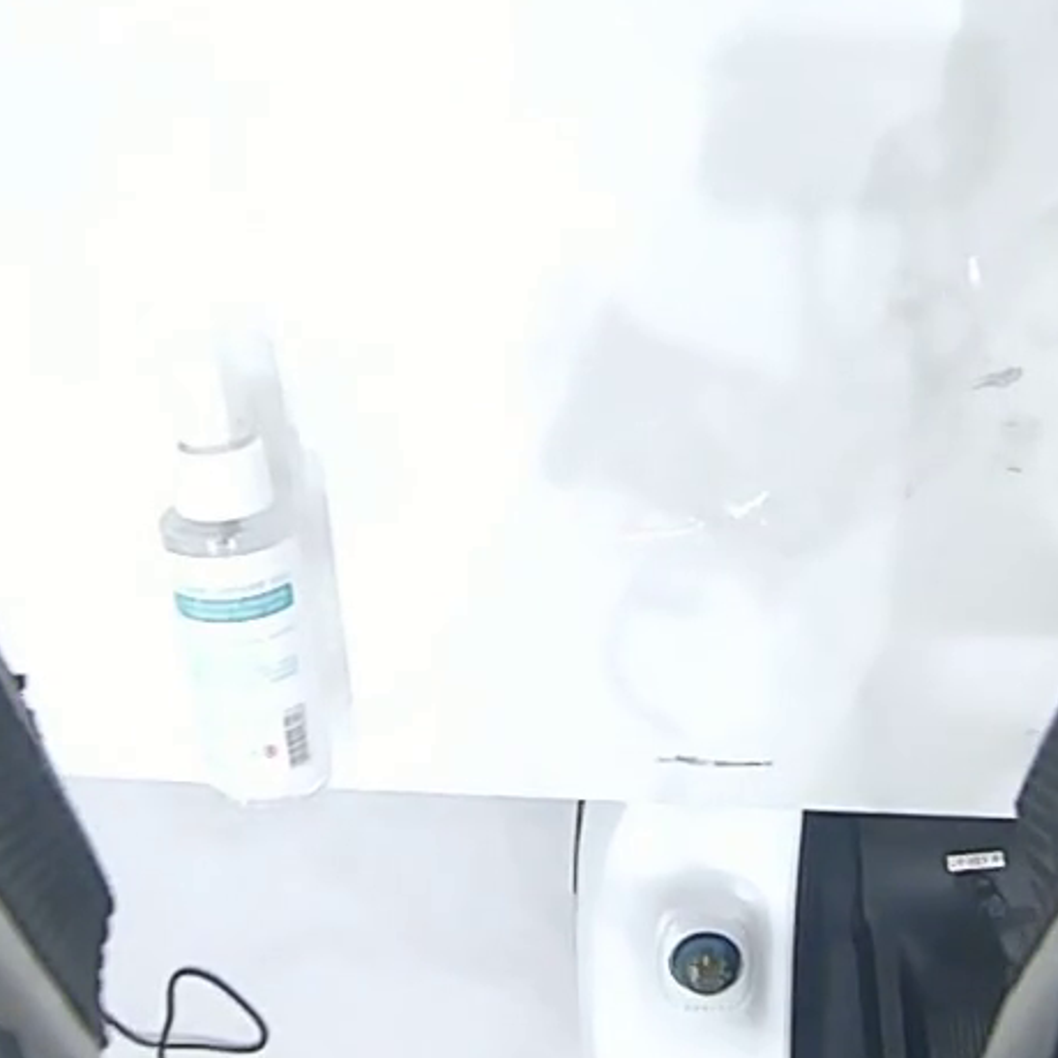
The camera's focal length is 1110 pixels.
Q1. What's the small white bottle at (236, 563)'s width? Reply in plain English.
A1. I'd put it at 3.6 centimetres.

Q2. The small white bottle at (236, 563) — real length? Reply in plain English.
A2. It's about 13.1 centimetres long.

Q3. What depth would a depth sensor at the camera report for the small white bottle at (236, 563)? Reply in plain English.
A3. Approximately 30.6 centimetres.

